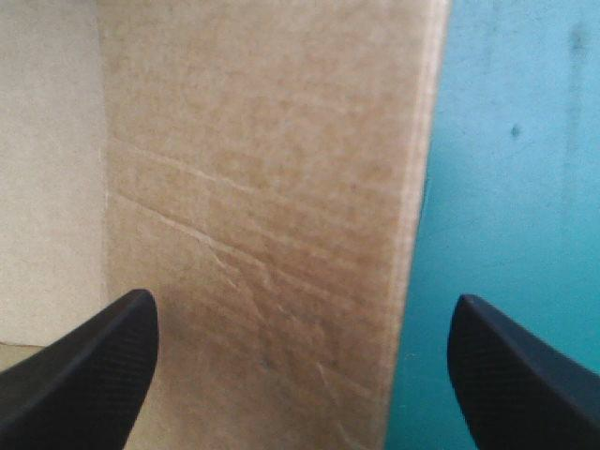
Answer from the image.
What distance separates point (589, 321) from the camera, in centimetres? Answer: 19.6 centimetres
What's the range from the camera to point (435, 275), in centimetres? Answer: 19.9 centimetres
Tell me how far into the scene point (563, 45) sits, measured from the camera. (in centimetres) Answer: 17.0 centimetres
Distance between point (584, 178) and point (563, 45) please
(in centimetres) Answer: 5.1 centimetres
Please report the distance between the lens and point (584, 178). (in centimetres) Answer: 18.1 centimetres
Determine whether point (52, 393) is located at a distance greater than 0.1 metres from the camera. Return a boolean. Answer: false
